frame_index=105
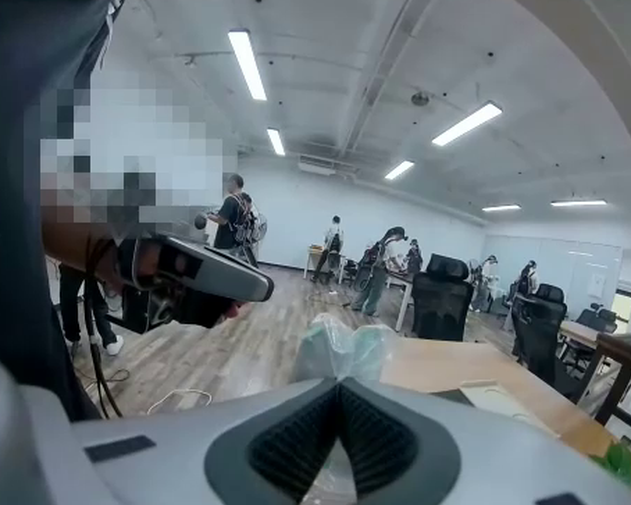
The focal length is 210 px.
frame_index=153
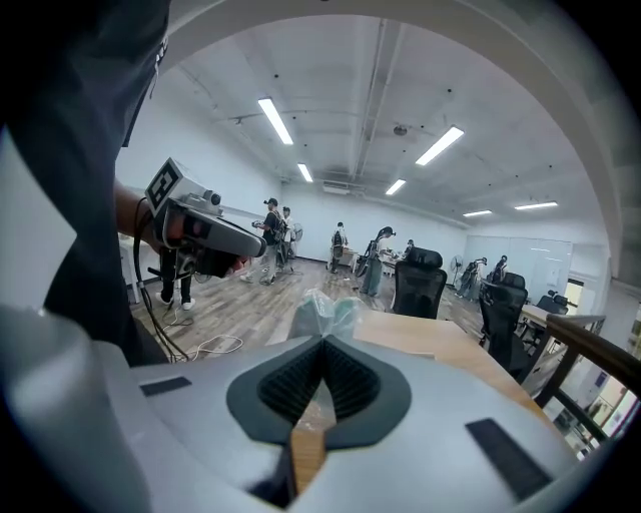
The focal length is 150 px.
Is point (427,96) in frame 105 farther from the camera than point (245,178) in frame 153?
no

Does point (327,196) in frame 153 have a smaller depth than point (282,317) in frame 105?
no

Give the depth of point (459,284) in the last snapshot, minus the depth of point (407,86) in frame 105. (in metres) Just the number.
2.31

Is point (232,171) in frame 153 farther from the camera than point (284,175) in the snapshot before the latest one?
no

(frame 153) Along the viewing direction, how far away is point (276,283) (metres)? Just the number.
3.00

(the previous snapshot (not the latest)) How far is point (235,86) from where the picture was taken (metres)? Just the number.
2.99

